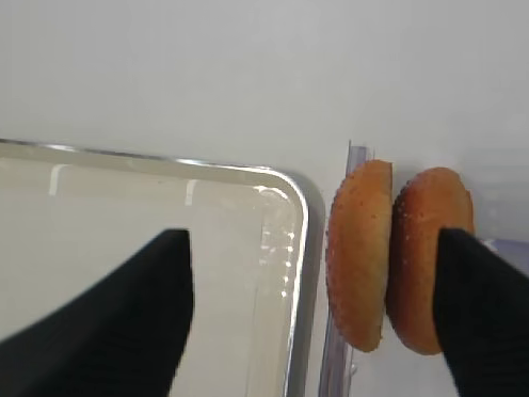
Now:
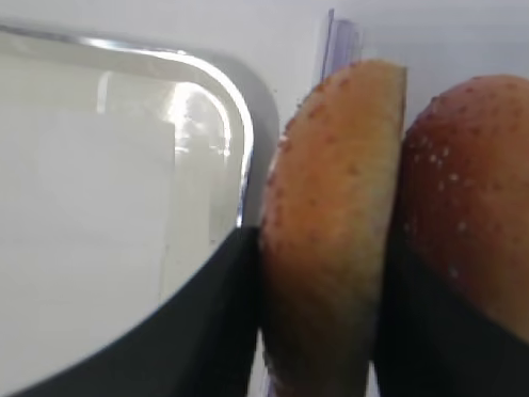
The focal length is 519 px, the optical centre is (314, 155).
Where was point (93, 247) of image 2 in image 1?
[213, 291]
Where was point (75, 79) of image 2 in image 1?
[208, 189]
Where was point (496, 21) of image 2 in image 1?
[452, 142]
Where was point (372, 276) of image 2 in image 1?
moved
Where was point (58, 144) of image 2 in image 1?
[196, 227]
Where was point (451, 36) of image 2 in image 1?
[426, 152]
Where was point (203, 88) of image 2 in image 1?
[280, 190]
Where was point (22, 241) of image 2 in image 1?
hidden
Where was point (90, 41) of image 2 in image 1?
[217, 167]
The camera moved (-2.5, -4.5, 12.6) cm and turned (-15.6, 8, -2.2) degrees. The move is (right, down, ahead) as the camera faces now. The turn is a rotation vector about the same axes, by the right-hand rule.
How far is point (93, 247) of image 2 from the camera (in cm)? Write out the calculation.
Match in image 1: (213, 291)
Lens distortion: small
With the camera's turn undone = (213, 291) rotated by (15.6, -8, 2.2) degrees = (137, 143)
Disparity in y = 143 − 247 = -104 px
Pixels from centre = 143 − 155 = -12 px
Depth = (focal length × move down − pixels from centre × move ahead) / disparity = (519 × (-4.5) − (-12) × 12.6) / (-104) = (-2335.5 − (-151.2)) / (-104) = -2184.3 / (-104) = 21.0 cm
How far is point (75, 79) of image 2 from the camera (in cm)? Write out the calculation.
Match in image 1: (208, 189)
Lens distortion: small
With the camera's turn undone = (208, 189) rotated by (15.6, -8, 2.2) degrees = (128, 38)
Disparity in x = 128 − 75 = 53 px
Pixels from centre = 128 − 314 = -186 px
Depth = (focal length × move right − pixels from centre × move ahead) / disparity = (519 × (-2.5) − (-186) × 12.6) / 53 = (-1297.5 − (-2343.6)) / 53 = 1046.1 / 53 = 19.7 cm
